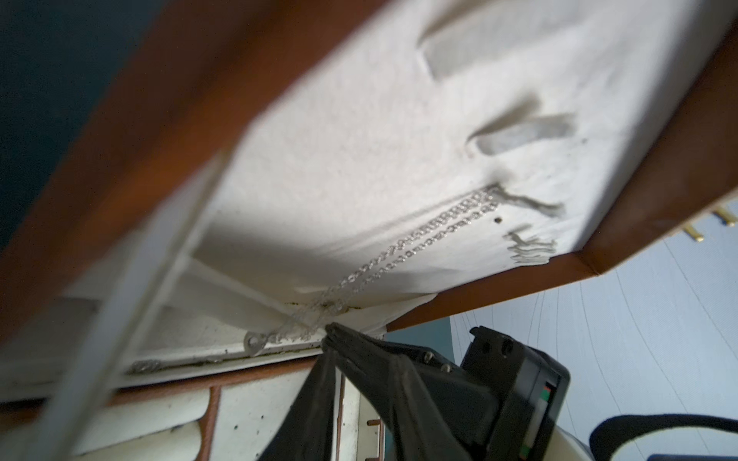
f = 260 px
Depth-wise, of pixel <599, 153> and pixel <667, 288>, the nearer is pixel <599, 153>.
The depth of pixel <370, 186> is 0.06m.
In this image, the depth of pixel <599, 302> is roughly 0.53m.
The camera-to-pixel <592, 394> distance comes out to 0.52m.
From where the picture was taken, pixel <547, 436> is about 0.11m away.
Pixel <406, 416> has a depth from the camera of 0.07m.
